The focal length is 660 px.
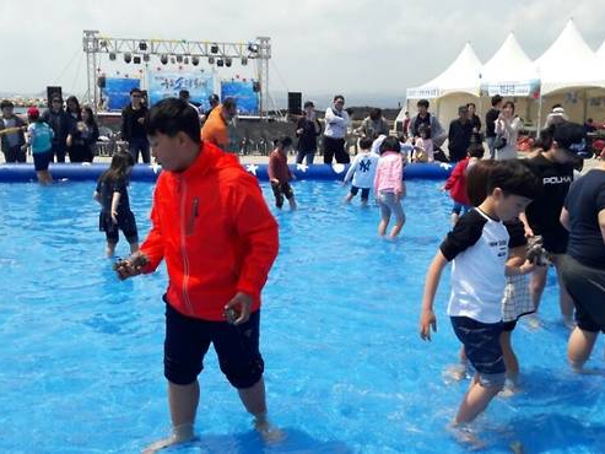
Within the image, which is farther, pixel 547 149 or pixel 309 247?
pixel 309 247

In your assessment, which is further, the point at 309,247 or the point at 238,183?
the point at 309,247

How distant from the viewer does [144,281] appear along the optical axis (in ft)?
21.2

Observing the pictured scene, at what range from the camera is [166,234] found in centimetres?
302

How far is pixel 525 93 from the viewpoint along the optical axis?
68.2ft

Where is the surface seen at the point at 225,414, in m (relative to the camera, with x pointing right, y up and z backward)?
(-0.44, -1.07, -3.76)

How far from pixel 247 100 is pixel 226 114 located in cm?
2052

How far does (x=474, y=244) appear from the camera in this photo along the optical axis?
3117 millimetres

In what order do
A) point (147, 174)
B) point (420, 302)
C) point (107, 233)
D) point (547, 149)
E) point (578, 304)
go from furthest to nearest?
point (147, 174), point (107, 233), point (420, 302), point (547, 149), point (578, 304)

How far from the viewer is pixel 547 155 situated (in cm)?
470

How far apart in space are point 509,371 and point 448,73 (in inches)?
992

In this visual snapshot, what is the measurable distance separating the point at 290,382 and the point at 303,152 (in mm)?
10416

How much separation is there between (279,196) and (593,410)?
693 cm

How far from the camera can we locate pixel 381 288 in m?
6.23

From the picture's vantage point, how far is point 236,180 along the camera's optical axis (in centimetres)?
280

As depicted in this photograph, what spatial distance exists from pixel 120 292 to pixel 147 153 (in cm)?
886

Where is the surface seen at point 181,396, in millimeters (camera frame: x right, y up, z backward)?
(-591, -826, -3200)

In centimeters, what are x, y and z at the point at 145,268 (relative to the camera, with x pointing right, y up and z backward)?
(-74, -19, -310)

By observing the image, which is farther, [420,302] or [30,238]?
[30,238]

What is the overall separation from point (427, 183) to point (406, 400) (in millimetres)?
10366

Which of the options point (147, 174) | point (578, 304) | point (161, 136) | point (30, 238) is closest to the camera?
point (161, 136)

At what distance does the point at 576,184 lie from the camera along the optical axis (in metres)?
3.89

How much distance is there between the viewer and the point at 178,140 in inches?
109
